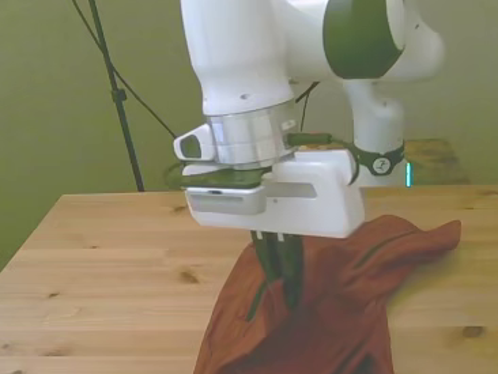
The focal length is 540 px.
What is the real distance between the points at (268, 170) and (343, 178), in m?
0.073
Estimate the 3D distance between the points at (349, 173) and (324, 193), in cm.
2.8
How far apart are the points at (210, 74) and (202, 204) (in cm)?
15.8
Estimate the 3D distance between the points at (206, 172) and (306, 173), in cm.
11.6
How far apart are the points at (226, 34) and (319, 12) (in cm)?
9.4
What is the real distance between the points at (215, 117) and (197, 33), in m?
0.073
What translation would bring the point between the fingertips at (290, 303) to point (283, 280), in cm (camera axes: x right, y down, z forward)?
-0.7, -2.8, -2.5
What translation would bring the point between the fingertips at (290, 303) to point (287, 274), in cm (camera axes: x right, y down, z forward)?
-0.2, -3.5, -3.2
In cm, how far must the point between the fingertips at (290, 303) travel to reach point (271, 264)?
5.5
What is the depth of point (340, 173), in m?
0.472
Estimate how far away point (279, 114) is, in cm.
47.9
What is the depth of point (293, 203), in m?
0.504
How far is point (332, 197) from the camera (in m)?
0.475
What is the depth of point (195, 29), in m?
0.453
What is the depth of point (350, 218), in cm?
48.0
